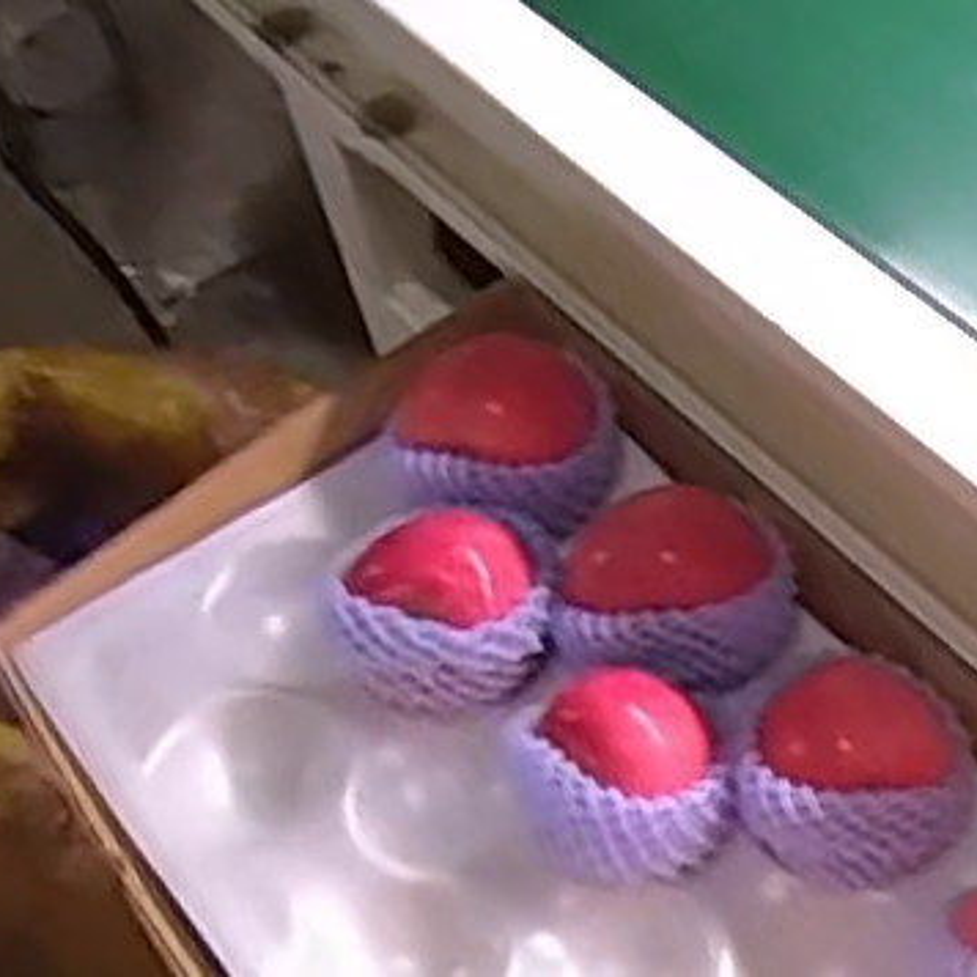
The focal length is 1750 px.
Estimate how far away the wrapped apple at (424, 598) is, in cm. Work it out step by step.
Edge pixels: (327, 610), (548, 610)
Real size ~ 9.9 cm
Size in the image = 548 - 327 = 221 px
Distance from the camera = focal length * real size / size in the image = 1750 * 9.9 / 221 = 78.4 cm
